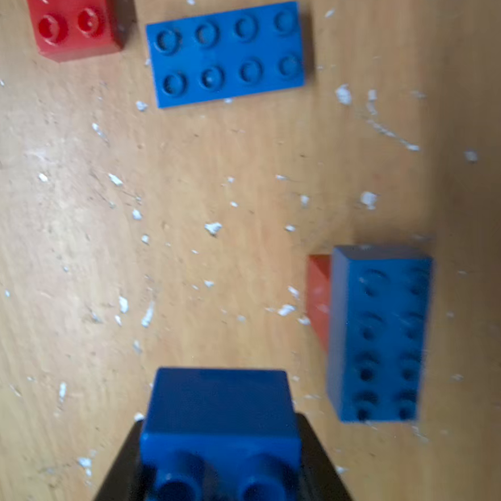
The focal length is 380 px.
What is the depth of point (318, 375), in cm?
21.2
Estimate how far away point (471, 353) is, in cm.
20.9
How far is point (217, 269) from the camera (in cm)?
19.8
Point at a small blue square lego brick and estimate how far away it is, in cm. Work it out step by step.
Location: (220, 445)
Opposite edges: (143, 466), (299, 466)
Size in pixels = 299 - 143 = 156 px
Physical size ≈ 3.1 cm
Depth = focal length · physical size / size in pixels = 380 · 3.1 / 156 = 7.6 cm
